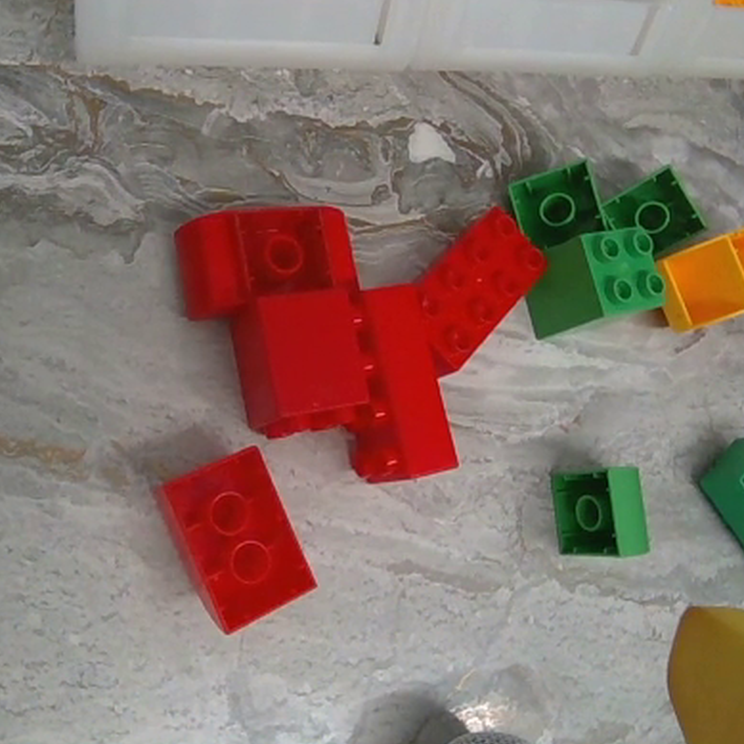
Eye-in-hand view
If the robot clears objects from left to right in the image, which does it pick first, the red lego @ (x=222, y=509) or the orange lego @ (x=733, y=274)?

The red lego.

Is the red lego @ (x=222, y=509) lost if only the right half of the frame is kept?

Yes.

